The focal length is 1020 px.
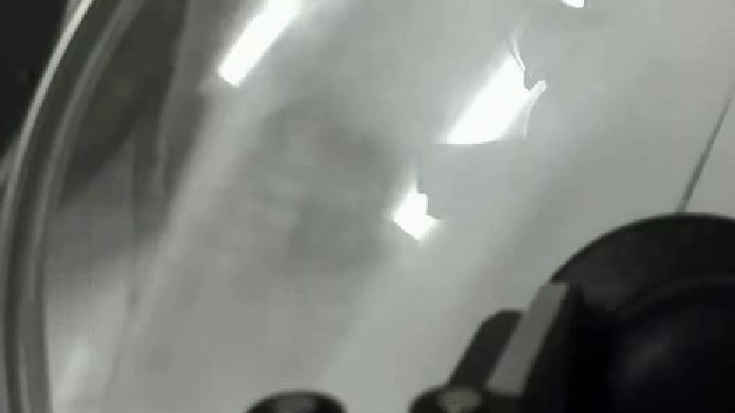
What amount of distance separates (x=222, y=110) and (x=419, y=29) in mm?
67

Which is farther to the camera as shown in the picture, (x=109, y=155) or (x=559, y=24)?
(x=109, y=155)

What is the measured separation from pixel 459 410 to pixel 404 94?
0.212 meters

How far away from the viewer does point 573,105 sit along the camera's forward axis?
313 millimetres

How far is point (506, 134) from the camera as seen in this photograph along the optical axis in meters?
0.318

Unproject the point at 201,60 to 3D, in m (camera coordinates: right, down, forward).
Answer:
(-0.050, -0.045, 0.329)

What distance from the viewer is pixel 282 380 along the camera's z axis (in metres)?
0.344

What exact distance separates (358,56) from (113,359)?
5.04 inches

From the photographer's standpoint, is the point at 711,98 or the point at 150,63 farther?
the point at 150,63

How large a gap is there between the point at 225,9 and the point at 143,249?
0.267 ft

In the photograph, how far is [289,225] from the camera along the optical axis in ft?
1.099

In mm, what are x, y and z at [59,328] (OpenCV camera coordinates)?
(-99, 40, 351)

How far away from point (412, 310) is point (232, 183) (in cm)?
7.0

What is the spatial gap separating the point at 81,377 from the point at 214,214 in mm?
72

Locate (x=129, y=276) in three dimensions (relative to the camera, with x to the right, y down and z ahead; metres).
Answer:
(-0.075, 0.023, 0.345)

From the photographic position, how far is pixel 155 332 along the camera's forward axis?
1.137 ft

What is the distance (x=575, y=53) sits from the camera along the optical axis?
0.311 meters

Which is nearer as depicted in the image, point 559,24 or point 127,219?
point 559,24

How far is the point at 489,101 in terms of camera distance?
31.7cm

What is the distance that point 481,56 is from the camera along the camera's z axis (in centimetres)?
31.6

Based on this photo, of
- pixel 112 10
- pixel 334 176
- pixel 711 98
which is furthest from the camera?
pixel 334 176

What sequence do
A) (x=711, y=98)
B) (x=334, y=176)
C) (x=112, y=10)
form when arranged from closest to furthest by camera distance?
(x=112, y=10)
(x=711, y=98)
(x=334, y=176)

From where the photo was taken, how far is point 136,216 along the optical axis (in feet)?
1.118
